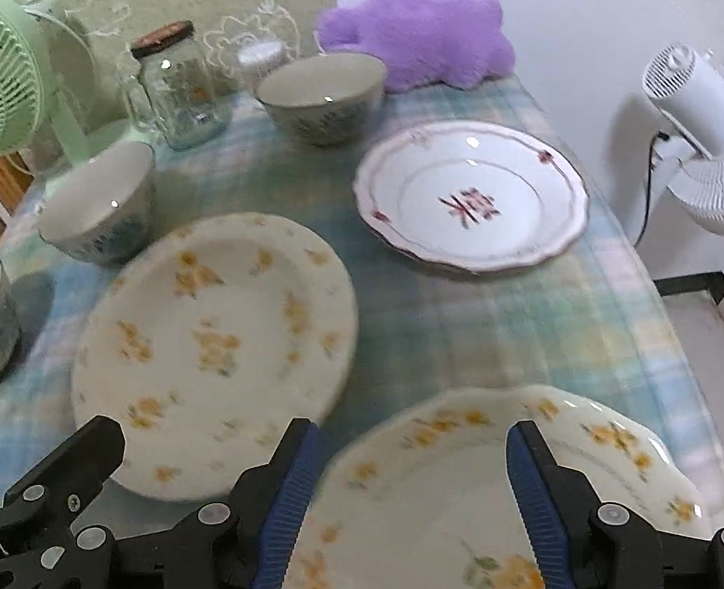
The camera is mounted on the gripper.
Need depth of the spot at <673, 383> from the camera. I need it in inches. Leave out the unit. 8.8
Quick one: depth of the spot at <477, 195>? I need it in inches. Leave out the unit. 13.3
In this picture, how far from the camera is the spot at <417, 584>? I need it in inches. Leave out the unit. 6.9
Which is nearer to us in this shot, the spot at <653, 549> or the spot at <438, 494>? spot at <653, 549>
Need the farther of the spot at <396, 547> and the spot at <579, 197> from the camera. spot at <579, 197>
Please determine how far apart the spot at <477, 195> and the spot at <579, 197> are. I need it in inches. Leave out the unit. 3.3
